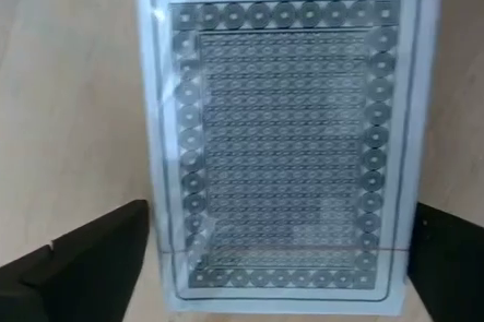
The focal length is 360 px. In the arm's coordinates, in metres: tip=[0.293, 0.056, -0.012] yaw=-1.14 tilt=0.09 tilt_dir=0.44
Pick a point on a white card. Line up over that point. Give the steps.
White card: pixel (282, 133)
Spot straight below the gripper: (268, 209)
Offset right in the picture: about 0.001 m
Offset up in the picture: about 0.029 m
Picture right, in the arm's axes = (cos(yaw), sin(yaw)) = (cos(-1.14), sin(-1.14)) = (0.418, -0.909)
Picture up, in the arm's axes = (-sin(yaw), cos(yaw)) = (0.909, 0.418)
Move = offset right * picture right + offset up * picture up = 0.001 * (0.418, -0.909) + 0.029 * (0.909, 0.418) = (0.027, 0.011) m
Target = tip + move = (0.293, 0.056) + (0.027, 0.011) = (0.320, 0.067) m
Length of the move = sqrt(0.027^2 + 0.011^2) = 0.029 m
Lined up before moving (within 0.02 m)? 0.029 >= 0.02, so no
